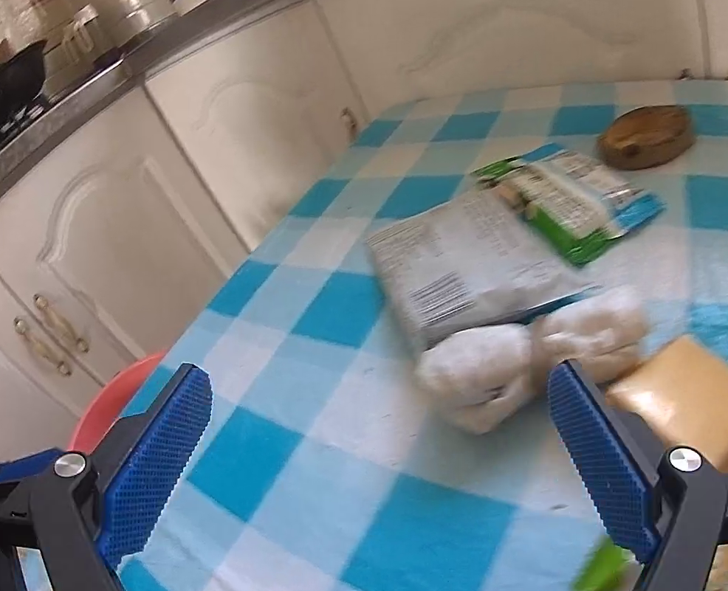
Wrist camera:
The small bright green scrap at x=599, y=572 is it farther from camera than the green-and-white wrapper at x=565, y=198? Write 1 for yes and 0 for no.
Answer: 0
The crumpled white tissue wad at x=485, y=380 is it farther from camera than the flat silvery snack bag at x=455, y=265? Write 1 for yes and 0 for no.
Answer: 0
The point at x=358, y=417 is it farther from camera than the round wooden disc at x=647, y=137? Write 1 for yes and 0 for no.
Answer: 0
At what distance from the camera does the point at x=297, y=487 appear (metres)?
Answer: approx. 0.203 m
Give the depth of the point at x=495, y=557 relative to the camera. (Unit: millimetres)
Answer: approx. 146 mm
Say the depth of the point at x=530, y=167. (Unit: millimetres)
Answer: approx. 284 mm
